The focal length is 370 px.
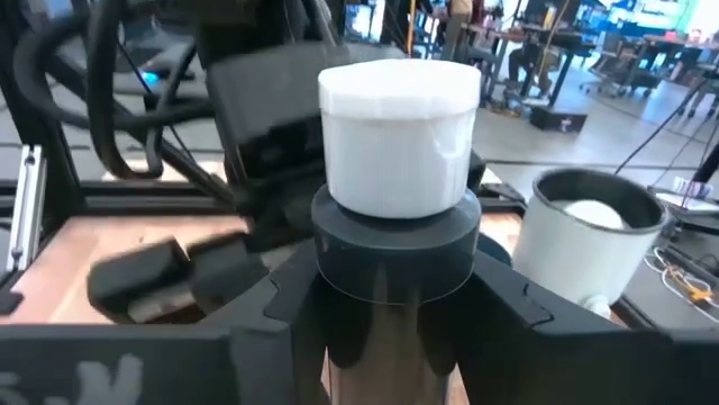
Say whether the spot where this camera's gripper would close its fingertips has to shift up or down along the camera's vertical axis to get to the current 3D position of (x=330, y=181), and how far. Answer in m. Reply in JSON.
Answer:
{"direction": "up", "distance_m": 0.023}

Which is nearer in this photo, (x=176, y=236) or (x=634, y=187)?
(x=634, y=187)

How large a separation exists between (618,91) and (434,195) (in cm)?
638.2

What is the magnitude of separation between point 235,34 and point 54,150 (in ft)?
1.445

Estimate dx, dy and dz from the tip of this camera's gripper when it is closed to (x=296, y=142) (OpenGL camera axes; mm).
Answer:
(-35, 43, -36)

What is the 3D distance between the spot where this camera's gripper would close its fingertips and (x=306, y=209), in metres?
0.069

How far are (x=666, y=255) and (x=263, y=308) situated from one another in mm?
2780

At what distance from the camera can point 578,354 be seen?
4.8cm

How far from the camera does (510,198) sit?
673mm

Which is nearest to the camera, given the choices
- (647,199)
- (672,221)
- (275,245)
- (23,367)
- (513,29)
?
(23,367)

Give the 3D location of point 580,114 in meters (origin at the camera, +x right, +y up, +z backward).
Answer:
(2.432, 0.981, -3.925)

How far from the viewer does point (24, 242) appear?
43.1cm

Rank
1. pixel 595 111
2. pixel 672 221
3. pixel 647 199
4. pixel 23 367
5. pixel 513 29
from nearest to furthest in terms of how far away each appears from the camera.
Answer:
pixel 23 367, pixel 647 199, pixel 672 221, pixel 513 29, pixel 595 111

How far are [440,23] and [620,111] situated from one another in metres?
2.717

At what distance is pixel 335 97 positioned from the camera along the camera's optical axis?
6.5 centimetres

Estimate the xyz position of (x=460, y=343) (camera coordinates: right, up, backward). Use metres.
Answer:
(0.025, -0.033, -0.086)

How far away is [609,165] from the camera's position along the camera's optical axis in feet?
10.760

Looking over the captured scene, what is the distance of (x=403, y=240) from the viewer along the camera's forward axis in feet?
0.227

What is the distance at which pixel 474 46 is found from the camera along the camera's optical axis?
14.482ft

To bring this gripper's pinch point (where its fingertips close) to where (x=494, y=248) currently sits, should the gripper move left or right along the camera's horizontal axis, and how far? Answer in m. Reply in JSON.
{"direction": "right", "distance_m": 0.125}

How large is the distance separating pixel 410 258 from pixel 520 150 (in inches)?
145.16

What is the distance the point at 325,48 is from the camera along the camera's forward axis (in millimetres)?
141

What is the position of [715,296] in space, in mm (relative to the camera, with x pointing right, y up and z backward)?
(1785, -456, -1799)

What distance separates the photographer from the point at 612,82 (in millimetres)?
4922

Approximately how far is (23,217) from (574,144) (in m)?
4.185

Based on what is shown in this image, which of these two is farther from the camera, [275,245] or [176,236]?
[176,236]

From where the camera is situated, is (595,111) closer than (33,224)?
No
